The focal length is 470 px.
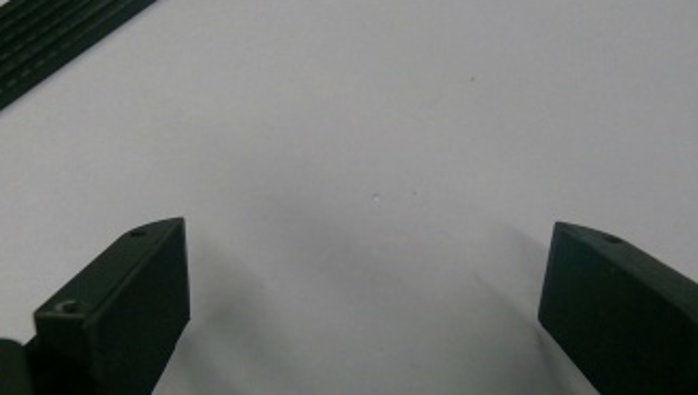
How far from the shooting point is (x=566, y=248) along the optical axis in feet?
0.28

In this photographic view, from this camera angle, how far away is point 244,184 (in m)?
0.12

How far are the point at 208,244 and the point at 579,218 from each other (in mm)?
97

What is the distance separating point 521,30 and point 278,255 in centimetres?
11.2

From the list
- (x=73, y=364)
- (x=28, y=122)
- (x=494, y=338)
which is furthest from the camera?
(x=28, y=122)

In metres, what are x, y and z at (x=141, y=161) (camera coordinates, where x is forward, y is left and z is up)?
(0.126, 0.058, 0.010)

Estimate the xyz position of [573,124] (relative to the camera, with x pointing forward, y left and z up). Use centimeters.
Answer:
(14.1, -6.6, 2.1)

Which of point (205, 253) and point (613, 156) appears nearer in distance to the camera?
point (205, 253)

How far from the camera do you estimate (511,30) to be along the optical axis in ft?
0.52

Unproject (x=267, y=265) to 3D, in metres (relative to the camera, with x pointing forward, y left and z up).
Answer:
(0.114, 0.020, -0.017)

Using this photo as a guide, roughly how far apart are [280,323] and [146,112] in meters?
0.08

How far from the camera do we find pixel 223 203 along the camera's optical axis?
121mm

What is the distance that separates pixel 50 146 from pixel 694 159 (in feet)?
0.60

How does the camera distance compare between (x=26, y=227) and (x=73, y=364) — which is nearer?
(x=73, y=364)

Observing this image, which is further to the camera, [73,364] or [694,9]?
[694,9]

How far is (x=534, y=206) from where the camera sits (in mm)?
127

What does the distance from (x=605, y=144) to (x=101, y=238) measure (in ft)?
0.46

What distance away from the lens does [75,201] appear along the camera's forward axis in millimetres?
119

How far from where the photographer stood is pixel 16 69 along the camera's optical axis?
0.14 m

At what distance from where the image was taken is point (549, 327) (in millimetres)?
106

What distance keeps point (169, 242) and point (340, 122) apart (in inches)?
2.74

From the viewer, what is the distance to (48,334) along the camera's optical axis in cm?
5.7

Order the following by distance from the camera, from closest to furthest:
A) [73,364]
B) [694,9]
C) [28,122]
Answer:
[73,364], [28,122], [694,9]
